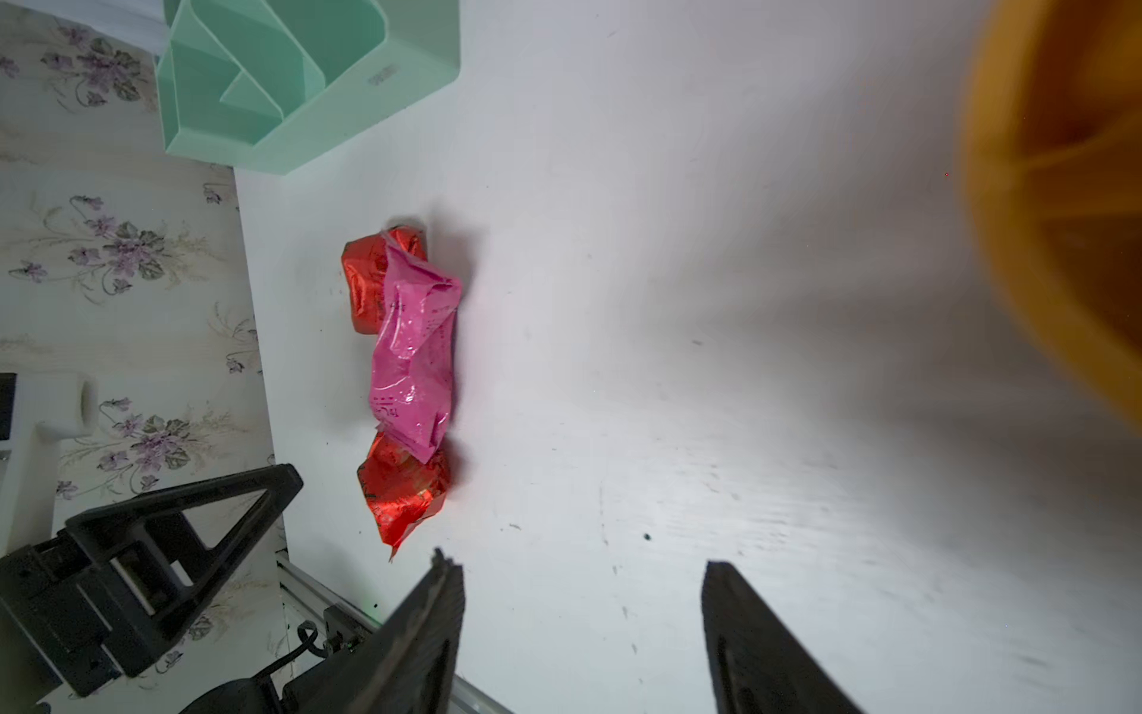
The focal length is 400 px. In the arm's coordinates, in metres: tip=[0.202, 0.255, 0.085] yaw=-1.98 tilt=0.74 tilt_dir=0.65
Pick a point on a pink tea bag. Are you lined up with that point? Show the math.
Pink tea bag: at (410, 392)
Going straight down, the gripper lands at: (702, 474)
Offset right in the image ≈ -0.156 m
Offset up in the image ≈ 0.013 m
Image right, in the arm's axes = (cos(yaw), sin(yaw)) = (cos(-1.98), sin(-1.98)) = (-0.398, -0.917)
Image up, in the arm's axes = (-sin(yaw), cos(yaw)) = (0.917, -0.398)
Move = offset right * image right + offset up * image up = -0.156 * (-0.398, -0.917) + 0.013 * (0.917, -0.398) = (0.074, 0.138) m
Target = tip + move = (0.202, 0.255) + (0.074, 0.138) = (0.276, 0.393) m
Distance to move = sqrt(0.074^2 + 0.138^2) = 0.157 m
Lined up (within 0.02 m)? 0.157 >= 0.02, so no
